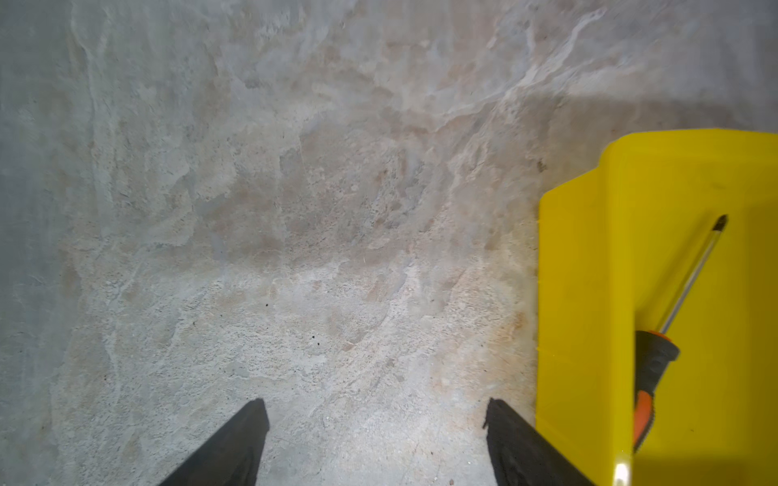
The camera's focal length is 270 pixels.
the screwdriver seen at (657, 351) left-right relation to gripper:
Right.
